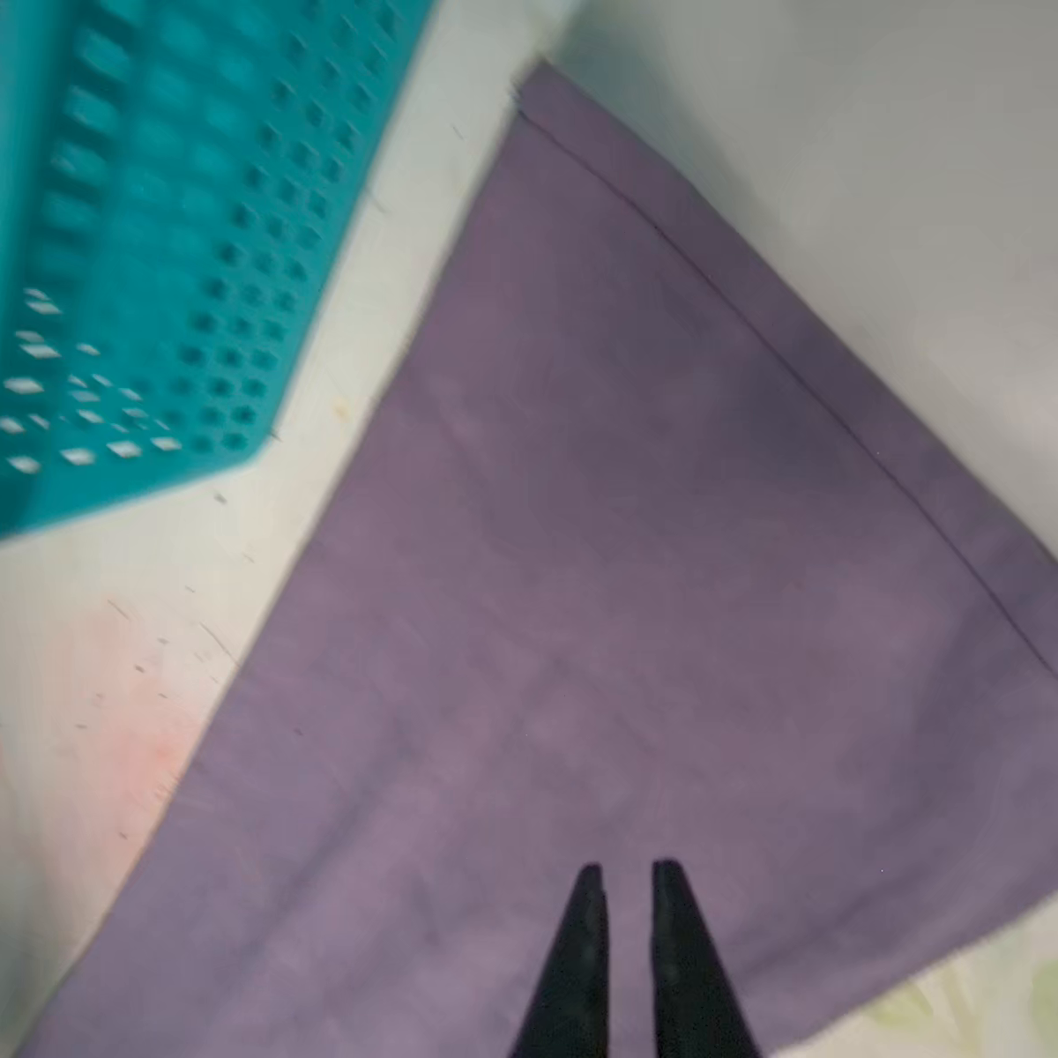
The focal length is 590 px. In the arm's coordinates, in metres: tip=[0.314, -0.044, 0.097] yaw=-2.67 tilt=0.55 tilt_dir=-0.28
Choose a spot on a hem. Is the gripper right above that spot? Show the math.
Hem: pixel (963, 541)
Going straight down, the gripper lands at: (741, 702)
Gap right in the picture ≈ 0.054 m
Gap up in the picture ≈ 0.047 m
Picture right, in the arm's axes = (cos(yaw), sin(yaw)) = (cos(-2.67), sin(-2.67)) = (-0.891, -0.454)
Picture up, in the arm's axes = (-sin(yaw), cos(yaw)) = (0.454, -0.891)
Move = gap right × picture right + gap up × picture up = 0.054 × (-0.891, -0.454) + 0.047 × (0.454, -0.891) = (-0.027, -0.066) m
Goal = tip + move = (0.314, -0.044) + (-0.027, -0.066) = (0.287, -0.110) m
Distance to move = √((-0.027)² + (-0.066)²) = 0.071 m
Lined up (within 0.02 m)? 0.071 ≥ 0.02, so no
